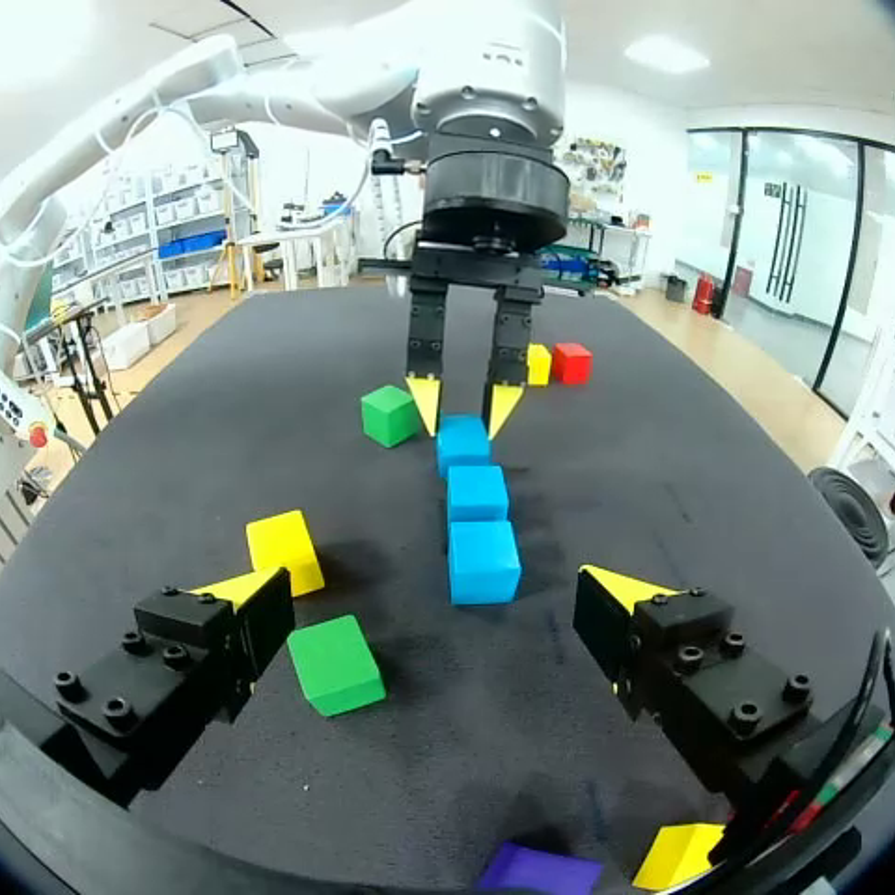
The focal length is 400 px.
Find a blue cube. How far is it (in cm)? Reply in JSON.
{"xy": [483, 558], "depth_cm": 16.9}
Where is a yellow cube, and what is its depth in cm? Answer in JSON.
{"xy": [276, 539], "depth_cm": 16.8}
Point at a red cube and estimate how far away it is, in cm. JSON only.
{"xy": [571, 358], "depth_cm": 36.0}
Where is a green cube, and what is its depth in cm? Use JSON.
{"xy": [338, 675], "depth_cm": 11.9}
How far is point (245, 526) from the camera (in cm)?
21.1
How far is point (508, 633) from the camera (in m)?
0.17
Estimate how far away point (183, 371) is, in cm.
37.8
